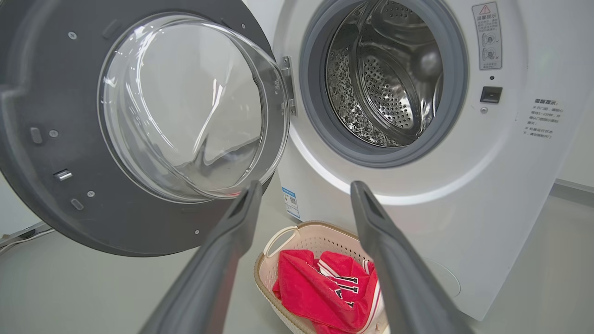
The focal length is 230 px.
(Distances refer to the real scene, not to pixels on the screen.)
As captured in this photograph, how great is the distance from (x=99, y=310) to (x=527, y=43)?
1046 mm

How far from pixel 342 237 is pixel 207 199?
1.101ft

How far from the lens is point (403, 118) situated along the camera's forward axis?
30.37 inches

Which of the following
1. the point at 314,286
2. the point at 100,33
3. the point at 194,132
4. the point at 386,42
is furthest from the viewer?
the point at 386,42

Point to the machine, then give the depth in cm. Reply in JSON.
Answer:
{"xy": [510, 185], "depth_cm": 31.6}

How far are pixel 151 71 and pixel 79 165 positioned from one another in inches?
5.69

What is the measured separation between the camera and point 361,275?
516mm

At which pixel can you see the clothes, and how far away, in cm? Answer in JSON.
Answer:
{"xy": [316, 292], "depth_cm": 49.2}

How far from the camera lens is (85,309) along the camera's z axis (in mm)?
632

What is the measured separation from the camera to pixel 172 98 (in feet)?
1.057

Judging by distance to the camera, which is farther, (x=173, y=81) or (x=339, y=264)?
(x=339, y=264)

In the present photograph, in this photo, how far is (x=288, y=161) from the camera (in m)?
0.660

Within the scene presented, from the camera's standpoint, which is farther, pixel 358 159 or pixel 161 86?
pixel 358 159

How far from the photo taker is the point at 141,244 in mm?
313

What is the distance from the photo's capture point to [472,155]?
0.346 meters

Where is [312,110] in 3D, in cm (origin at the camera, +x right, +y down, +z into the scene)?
(3.9, -18.0, 55.1)

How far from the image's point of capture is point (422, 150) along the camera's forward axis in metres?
0.397

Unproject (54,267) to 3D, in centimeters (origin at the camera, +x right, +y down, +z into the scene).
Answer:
(-90.0, 30.7, 80.5)

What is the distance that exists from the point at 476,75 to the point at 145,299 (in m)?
0.894
